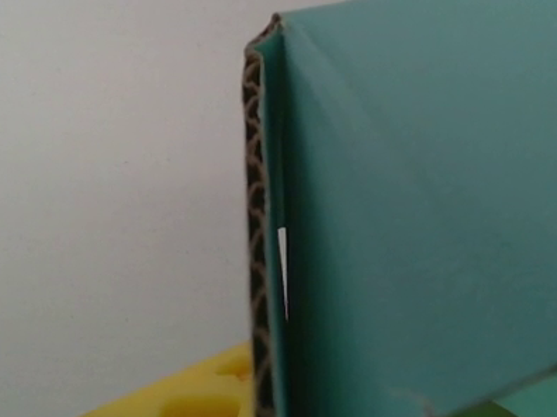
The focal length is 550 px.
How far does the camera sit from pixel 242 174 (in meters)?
0.17

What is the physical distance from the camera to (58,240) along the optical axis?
160 millimetres

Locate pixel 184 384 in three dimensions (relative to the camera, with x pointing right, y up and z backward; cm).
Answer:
(-1.3, -2.4, -7.7)

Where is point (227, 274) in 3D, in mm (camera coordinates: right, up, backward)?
(-14, -18, -159)

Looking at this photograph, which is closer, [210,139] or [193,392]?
[193,392]

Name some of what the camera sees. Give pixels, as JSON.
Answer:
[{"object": "box", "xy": [511, 177]}]

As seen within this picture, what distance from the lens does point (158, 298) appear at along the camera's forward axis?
0.513ft

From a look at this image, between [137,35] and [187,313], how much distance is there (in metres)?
0.09

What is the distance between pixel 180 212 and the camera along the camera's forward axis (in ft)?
0.54

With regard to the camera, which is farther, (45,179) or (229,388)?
(45,179)

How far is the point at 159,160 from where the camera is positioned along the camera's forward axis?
0.17 metres

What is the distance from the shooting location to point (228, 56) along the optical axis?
0.598 ft

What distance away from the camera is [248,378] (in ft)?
0.26

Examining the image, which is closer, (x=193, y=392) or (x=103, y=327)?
(x=193, y=392)

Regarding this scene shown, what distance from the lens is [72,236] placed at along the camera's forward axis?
16.1cm

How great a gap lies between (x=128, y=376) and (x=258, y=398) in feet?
0.29

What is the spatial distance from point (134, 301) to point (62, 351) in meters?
0.02

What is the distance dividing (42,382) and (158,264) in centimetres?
4.1
